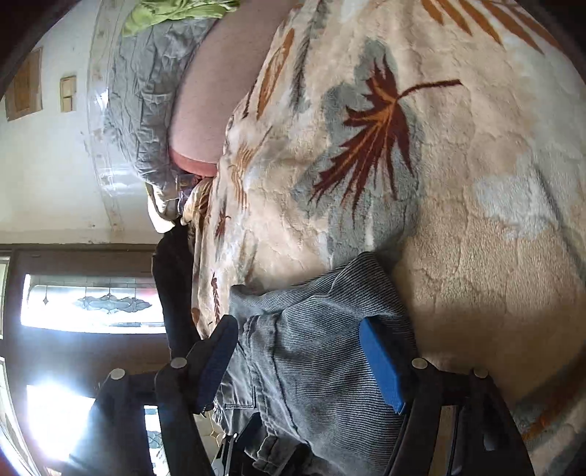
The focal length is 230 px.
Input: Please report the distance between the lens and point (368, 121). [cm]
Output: Maybe 11.6 centimeters.
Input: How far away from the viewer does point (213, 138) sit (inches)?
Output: 20.2 inches, roughly.
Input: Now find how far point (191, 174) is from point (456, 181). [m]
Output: Around 0.768 meters, point to point.
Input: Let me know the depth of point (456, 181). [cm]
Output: Approximately 7.4 centimeters.
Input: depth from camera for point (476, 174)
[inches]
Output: Maybe 2.6 inches.
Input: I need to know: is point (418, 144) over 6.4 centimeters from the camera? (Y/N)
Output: Y
